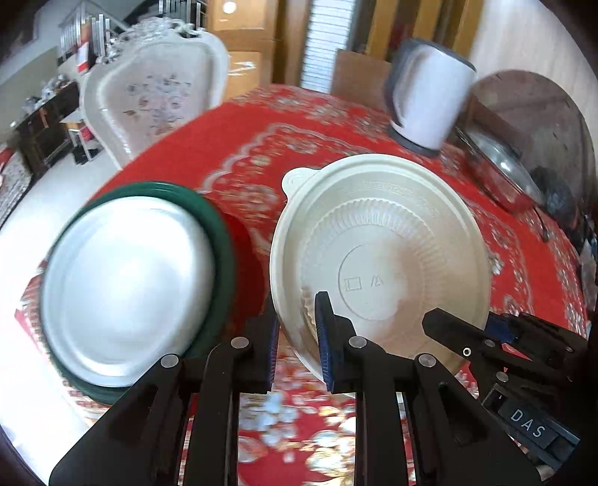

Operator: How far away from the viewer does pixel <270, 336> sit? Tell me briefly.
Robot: Close to 85 millimeters.
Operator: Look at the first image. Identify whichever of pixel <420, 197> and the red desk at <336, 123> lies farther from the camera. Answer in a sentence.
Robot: The red desk at <336, 123> is the farther one.
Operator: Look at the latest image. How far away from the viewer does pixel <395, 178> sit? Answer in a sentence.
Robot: The camera is 143 millimeters from pixel <395, 178>.
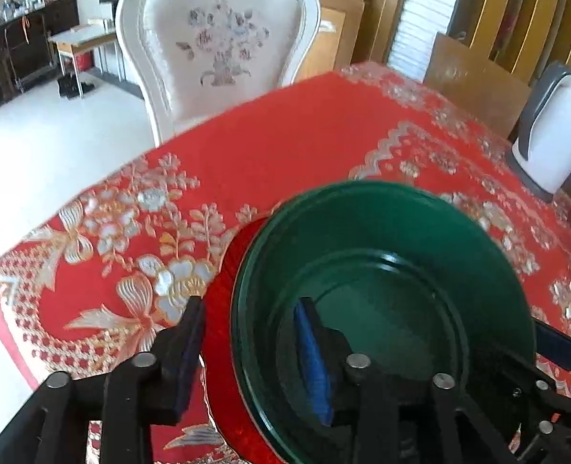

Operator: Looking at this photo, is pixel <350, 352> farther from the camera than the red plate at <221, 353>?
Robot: nope
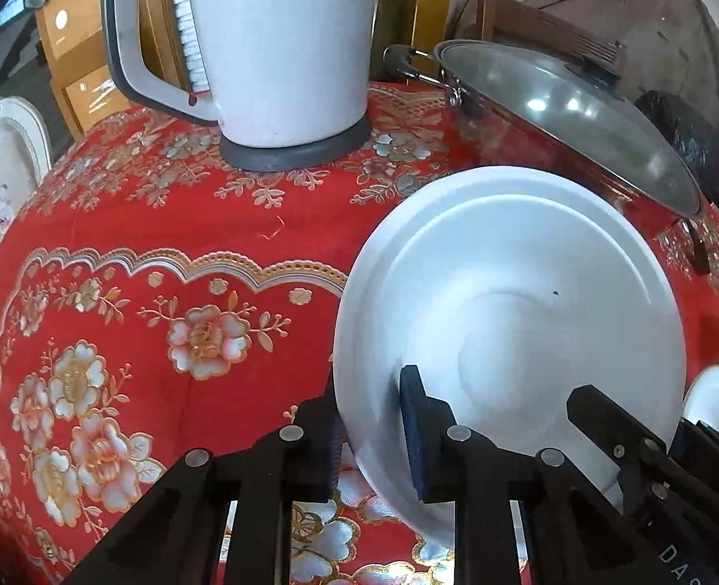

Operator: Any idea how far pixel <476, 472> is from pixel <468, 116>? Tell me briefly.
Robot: Around 206 millimeters.
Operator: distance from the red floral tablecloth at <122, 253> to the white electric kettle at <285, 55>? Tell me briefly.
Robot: Roughly 174 millimeters.
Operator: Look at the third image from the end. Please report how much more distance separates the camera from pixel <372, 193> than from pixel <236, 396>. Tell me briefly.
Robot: About 91 millimeters further away.
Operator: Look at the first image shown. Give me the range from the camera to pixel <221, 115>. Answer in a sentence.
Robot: I'd say 406 millimeters.
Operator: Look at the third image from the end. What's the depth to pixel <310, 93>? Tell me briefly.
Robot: About 537 millimeters.
